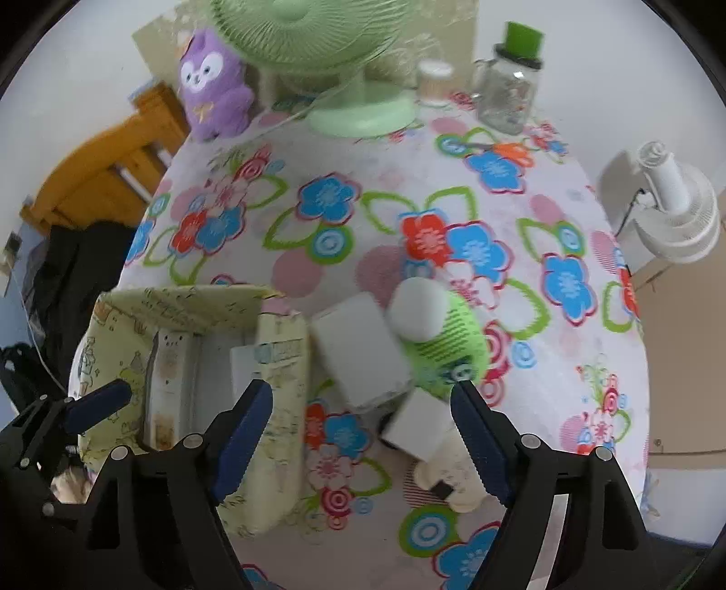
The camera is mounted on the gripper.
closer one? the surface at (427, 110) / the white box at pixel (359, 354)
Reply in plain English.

The white box at pixel (359, 354), it seems.

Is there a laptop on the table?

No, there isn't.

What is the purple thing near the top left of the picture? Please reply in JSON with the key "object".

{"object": "plush toy"}

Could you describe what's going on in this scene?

A table with a bright floral cloth holds a green fan, a purple plush toy, a glass jar with a green lid and several small white boxes. An open, pale yellow-green patterned box sits on the left with white items inside. Black gripper parts reach in from the bottom of the picture, and a wooden chair stands at the upper left.

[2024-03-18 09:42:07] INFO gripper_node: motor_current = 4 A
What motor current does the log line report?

The log line reports a motor current of 4 A.

